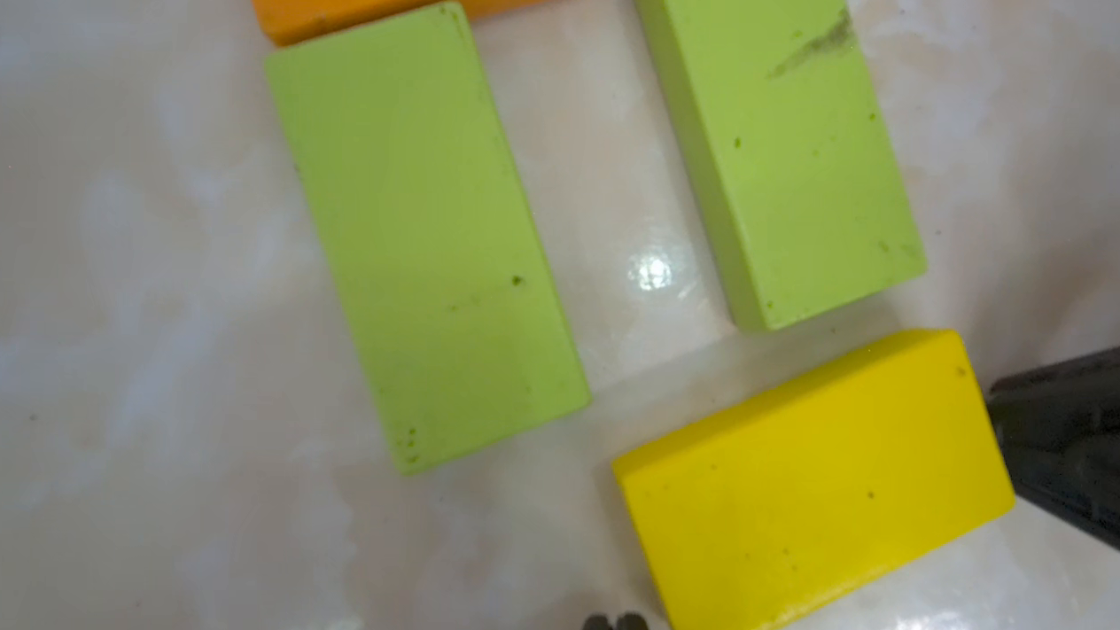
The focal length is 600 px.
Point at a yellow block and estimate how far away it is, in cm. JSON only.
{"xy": [835, 477], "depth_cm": 9.1}
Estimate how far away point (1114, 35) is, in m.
0.121
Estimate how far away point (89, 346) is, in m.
0.093
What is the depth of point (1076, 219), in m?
0.118
